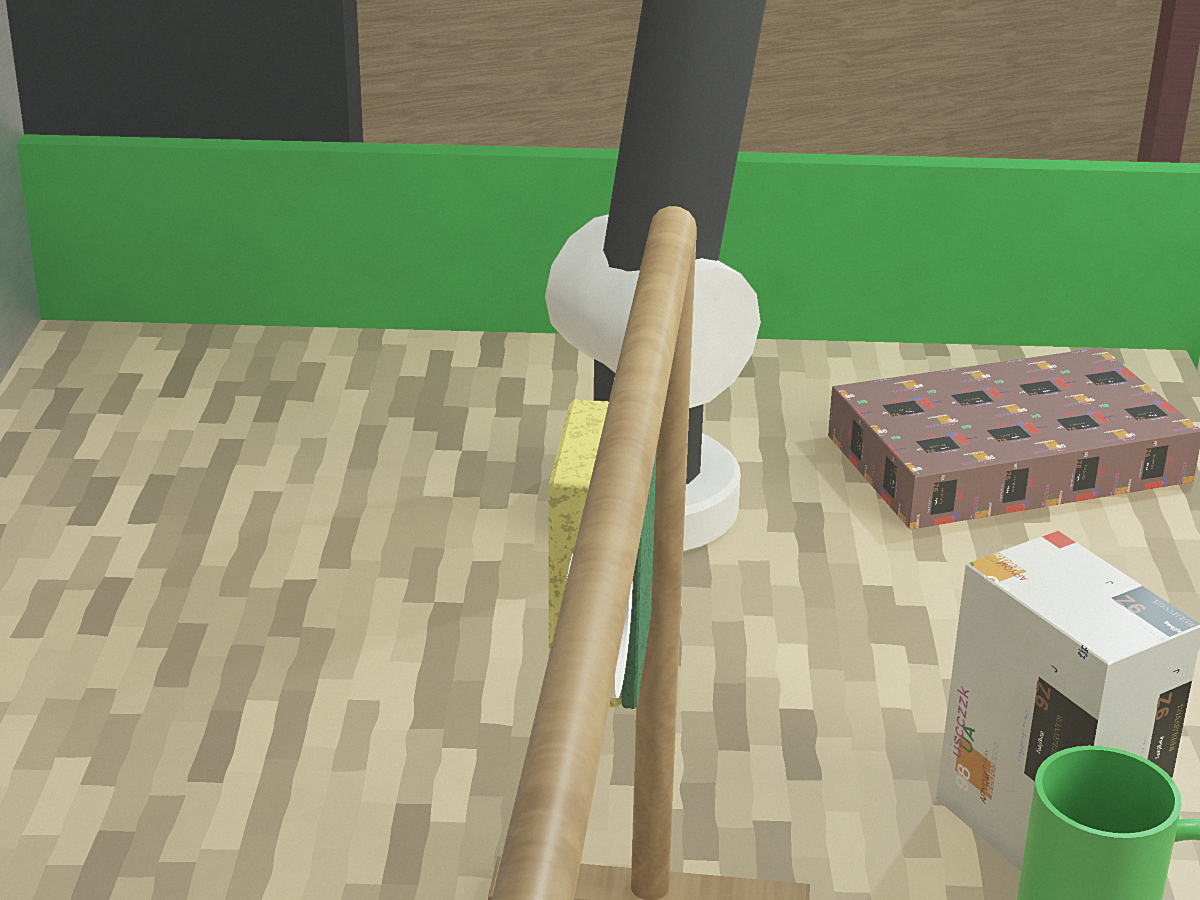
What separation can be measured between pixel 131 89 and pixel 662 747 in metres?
1.719

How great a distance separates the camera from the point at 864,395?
139.2cm

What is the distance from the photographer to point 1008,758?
100.9cm

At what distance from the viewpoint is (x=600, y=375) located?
1.266 m

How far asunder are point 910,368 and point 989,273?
0.317 feet

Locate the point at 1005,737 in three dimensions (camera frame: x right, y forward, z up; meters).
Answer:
(0.207, 1.007, -0.146)

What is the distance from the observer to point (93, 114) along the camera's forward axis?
245.3 cm

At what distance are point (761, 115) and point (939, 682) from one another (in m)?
2.740

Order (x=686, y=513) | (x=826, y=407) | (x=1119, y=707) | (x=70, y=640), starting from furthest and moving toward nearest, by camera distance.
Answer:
(x=826, y=407) > (x=686, y=513) > (x=70, y=640) > (x=1119, y=707)

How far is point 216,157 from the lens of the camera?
150.0cm

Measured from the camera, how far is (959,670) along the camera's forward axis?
3.367ft

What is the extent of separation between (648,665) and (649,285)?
0.771ft

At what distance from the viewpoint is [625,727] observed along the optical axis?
3.694ft

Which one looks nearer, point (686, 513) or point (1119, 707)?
point (1119, 707)

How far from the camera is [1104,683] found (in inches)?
36.64

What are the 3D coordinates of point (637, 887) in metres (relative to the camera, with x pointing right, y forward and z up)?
(0.019, 0.984, -0.218)

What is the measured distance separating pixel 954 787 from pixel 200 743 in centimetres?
41.7

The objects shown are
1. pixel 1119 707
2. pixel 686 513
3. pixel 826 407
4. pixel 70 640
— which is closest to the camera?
pixel 1119 707

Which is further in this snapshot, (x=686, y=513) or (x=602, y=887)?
(x=686, y=513)

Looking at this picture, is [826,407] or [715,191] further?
[826,407]

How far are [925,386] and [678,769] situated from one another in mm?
426

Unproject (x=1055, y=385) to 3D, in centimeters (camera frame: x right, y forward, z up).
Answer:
(32.5, 141.0, 4.6)

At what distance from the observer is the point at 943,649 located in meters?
1.197
